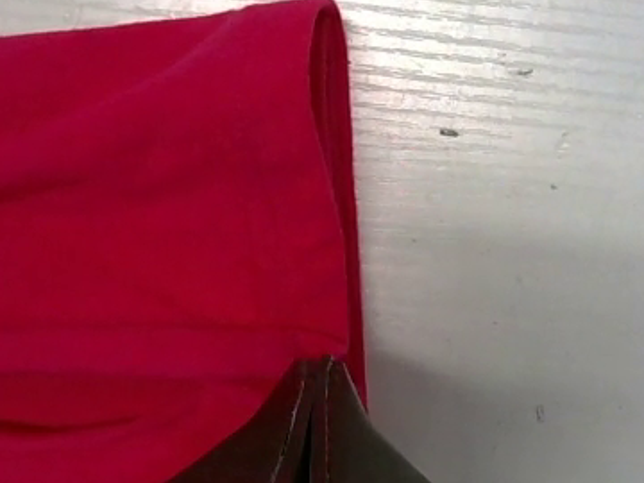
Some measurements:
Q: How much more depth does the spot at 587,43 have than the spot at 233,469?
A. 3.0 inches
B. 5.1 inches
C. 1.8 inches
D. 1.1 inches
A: A
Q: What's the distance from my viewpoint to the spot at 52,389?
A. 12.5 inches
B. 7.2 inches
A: B
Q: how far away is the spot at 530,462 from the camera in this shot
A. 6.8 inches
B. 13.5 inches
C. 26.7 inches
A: A
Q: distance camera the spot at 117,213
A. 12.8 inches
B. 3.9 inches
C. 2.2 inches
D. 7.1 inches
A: D
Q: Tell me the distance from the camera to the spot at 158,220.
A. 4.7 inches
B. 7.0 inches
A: B
